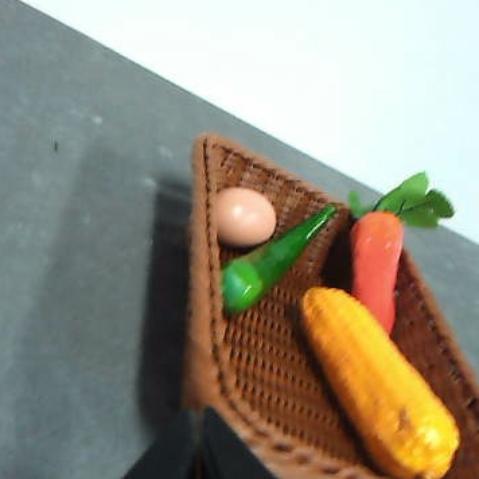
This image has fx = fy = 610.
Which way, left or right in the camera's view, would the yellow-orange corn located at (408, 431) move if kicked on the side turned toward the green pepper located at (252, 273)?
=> Right.
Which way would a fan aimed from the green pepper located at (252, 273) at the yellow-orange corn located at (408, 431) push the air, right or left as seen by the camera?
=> Right.
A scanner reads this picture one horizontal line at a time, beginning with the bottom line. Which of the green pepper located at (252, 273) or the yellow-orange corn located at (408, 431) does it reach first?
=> The yellow-orange corn.
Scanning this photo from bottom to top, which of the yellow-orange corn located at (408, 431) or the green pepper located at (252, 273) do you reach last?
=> The green pepper.
